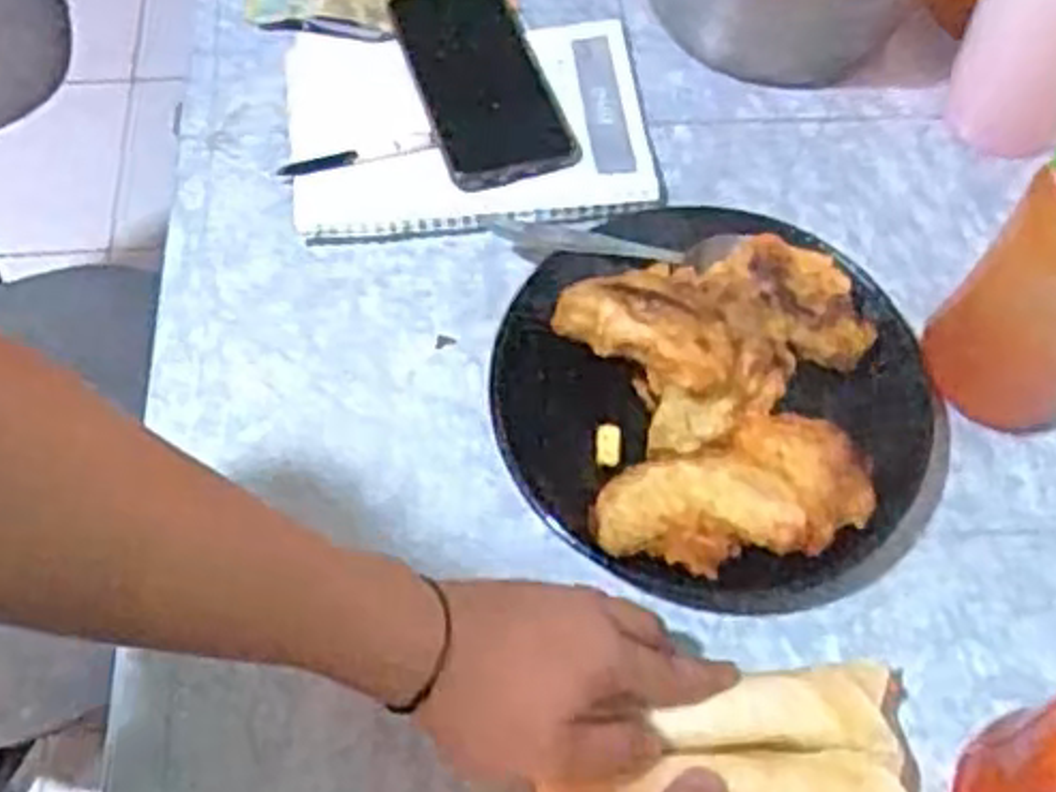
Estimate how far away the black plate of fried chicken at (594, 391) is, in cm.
62.2
